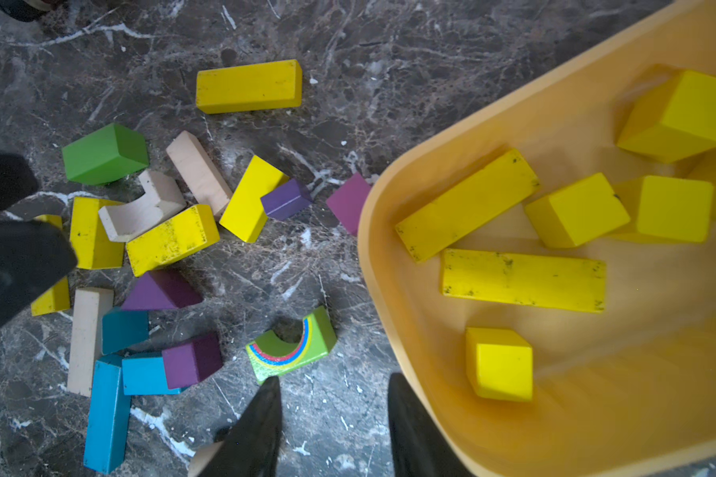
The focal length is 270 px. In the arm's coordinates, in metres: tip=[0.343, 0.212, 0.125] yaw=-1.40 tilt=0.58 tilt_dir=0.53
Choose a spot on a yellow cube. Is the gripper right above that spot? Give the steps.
Yellow cube: pixel (498, 353)
Spot straight below the gripper: (368, 319)
Gap right in the picture ≈ 0.079 m
Gap up in the picture ≈ -0.009 m
Picture right, in the arm's axes = (cos(yaw), sin(yaw)) = (cos(-1.40), sin(-1.40)) = (0.170, -0.985)
Picture up, in the arm's axes = (-sin(yaw), cos(yaw)) = (0.985, 0.170)
Move = gap right × picture right + gap up × picture up = 0.079 × (0.170, -0.985) + (-0.009) × (0.985, 0.170) = (0.005, -0.079) m
Target = tip + move = (0.343, 0.212) + (0.005, -0.079) = (0.348, 0.133) m
Length of the move = √(0.005² + (-0.079)²) = 0.079 m
Lined up (within 0.02 m)? 0.079 ≥ 0.02, so no
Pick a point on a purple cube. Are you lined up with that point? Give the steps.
Purple cube: pixel (193, 361)
Spot straight below the gripper: (368, 319)
Gap right in the picture ≈ -0.129 m
Gap up in the picture ≈ -0.031 m
Picture right, in the arm's axes = (cos(yaw), sin(yaw)) = (cos(-1.40), sin(-1.40)) = (0.170, -0.985)
Picture up, in the arm's axes = (-sin(yaw), cos(yaw)) = (0.985, 0.170)
Move = gap right × picture right + gap up × picture up = -0.129 × (0.170, -0.985) + (-0.031) × (0.985, 0.170) = (-0.052, 0.122) m
Target = tip + move = (0.343, 0.212) + (-0.052, 0.122) = (0.291, 0.334) m
Length of the move = √((-0.052)² + 0.122²) = 0.133 m
Lined up (within 0.02 m)? 0.133 ≥ 0.02, so no
